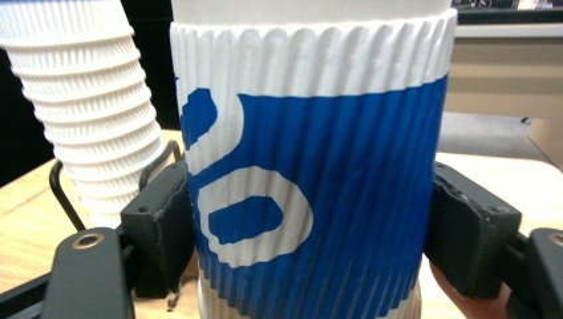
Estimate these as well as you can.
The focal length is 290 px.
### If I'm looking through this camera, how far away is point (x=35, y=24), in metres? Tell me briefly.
It's roughly 0.16 m from the lens.

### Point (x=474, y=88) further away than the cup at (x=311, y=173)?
Yes.

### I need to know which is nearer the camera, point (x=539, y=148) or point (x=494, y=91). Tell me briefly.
Point (x=494, y=91) is closest.

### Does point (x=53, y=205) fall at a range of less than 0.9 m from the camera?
Yes.

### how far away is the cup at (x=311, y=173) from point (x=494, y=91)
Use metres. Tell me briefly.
Straight line: 1.63 m.

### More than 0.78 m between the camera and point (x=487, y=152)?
Yes.

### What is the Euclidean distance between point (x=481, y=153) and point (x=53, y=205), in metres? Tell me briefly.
2.01 m or so.

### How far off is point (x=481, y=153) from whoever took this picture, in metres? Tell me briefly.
I'd say 1.71 m.

